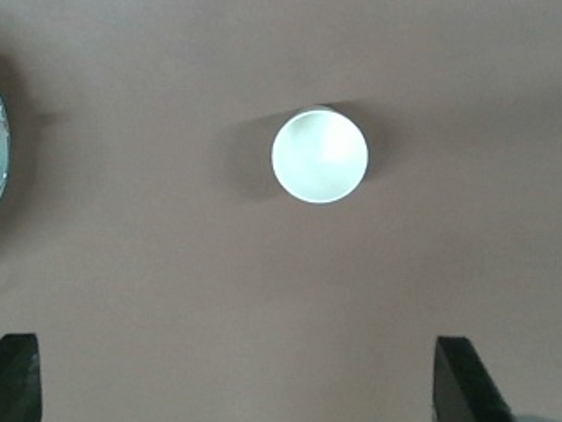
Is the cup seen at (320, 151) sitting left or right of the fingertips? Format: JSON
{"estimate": "right"}
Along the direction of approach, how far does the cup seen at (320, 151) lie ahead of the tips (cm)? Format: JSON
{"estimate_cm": 38}
